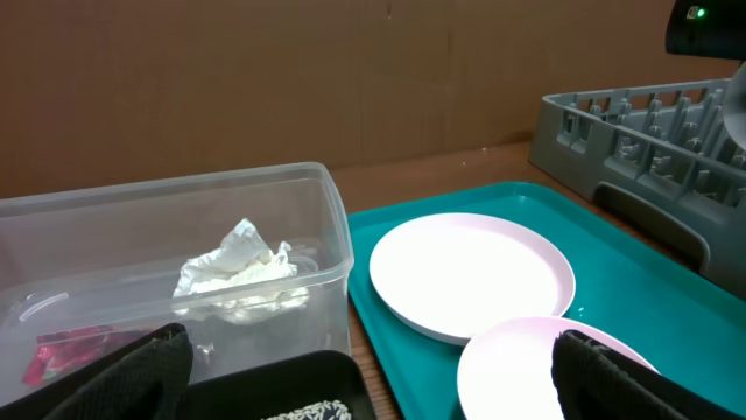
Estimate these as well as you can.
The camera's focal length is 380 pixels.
Q: Could you estimate how far the teal tray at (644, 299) is from the fingertips of the gripper?
A) 61.6 centimetres
B) 34.4 centimetres
C) 19.2 centimetres
A: B) 34.4 centimetres
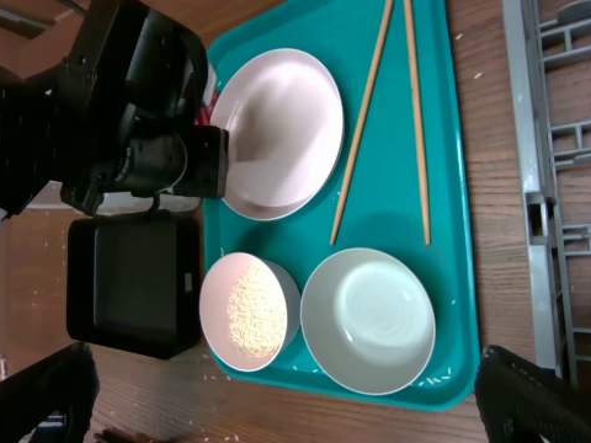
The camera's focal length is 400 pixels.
Q: Could you estimate how far the teal tray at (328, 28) is from the fingertips of the gripper?
A) 22.8 centimetres
B) 40.0 centimetres
A: B) 40.0 centimetres
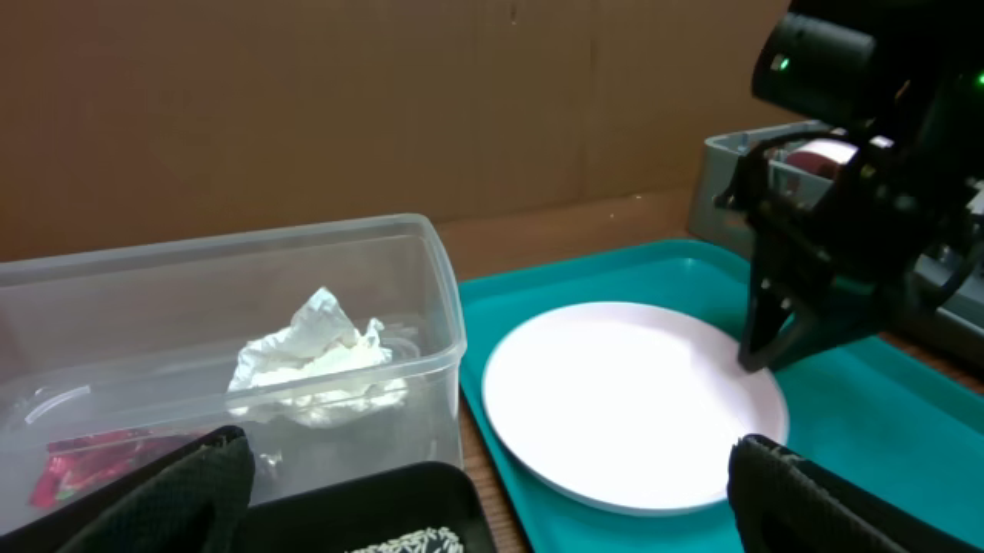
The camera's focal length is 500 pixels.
Q: Could you estimate how far the teal tray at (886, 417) is from the fingertips of the gripper?
A) 34.0 centimetres
B) 53.3 centimetres
A: A) 34.0 centimetres
